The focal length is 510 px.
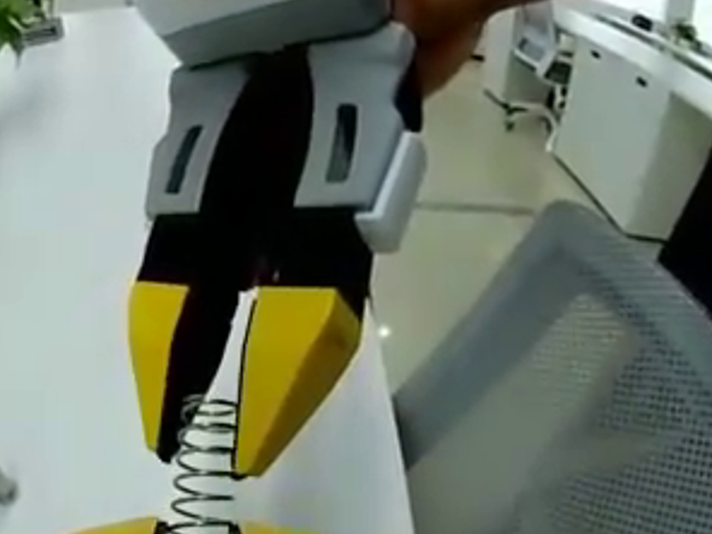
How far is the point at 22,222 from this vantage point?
0.418 metres

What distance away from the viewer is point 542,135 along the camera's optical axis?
313.8 centimetres

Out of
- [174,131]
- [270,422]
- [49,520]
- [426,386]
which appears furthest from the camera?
[426,386]

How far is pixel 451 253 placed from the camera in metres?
1.923

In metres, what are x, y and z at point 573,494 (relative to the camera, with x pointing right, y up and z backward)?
(0.135, -0.125, -0.257)

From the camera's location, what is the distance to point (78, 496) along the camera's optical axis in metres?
0.228

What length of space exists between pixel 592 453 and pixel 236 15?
0.879 feet

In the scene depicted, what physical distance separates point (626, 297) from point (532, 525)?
145 millimetres

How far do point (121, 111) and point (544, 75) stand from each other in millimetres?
2693

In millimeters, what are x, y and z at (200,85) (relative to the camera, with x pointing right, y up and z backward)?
(-50, 62, -159)

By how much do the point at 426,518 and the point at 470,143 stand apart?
8.965 ft

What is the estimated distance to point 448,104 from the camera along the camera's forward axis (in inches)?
131.92

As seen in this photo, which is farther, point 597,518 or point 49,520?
point 597,518

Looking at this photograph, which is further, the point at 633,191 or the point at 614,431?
the point at 633,191

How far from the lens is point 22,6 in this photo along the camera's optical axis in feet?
1.654

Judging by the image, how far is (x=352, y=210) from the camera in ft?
0.412

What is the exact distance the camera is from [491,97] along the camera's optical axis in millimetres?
3500
